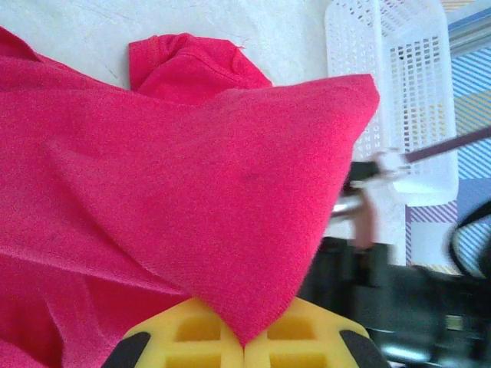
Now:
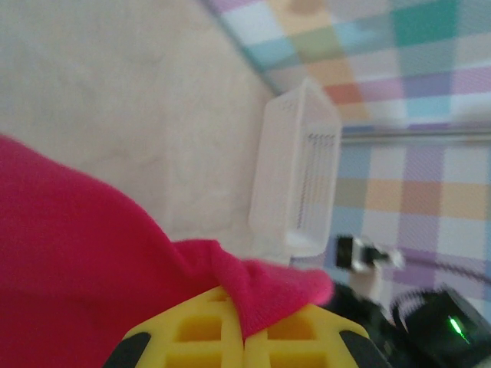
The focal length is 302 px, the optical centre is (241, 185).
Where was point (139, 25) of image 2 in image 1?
out of view
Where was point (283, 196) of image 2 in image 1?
[375, 120]
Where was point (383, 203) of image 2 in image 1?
out of view
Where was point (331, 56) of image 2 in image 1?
out of view
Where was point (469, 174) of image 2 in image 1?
out of view
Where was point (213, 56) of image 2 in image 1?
out of view
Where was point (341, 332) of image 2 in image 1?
on the gripper
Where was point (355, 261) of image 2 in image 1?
out of view
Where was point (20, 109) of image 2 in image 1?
out of view
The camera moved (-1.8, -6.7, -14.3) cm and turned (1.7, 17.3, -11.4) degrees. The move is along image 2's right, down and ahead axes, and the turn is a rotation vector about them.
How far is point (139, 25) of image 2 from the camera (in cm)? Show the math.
Same point in image 1: out of view, so can't triangulate
Depth by eye ≈ 38.0 cm
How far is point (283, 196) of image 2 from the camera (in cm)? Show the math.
Same point in image 1: (375, 120)
Lens distortion: small
Corrected for the turn = (375, 120) rotated by (-1.7, -17.3, 11.4) degrees = (284, 151)
Disparity in y = 151 - 196 = -45 px
Pixels from centre = 151 - 185 = -34 px
Depth = (focal length · move down - pixels from centre · move ahead) / disparity = (302 · (-6.7) - (-34) · (-14.3)) / (-45) = (-2023.4 - 486.2) / (-45) = -2509.6 / (-45) = 55.8 cm
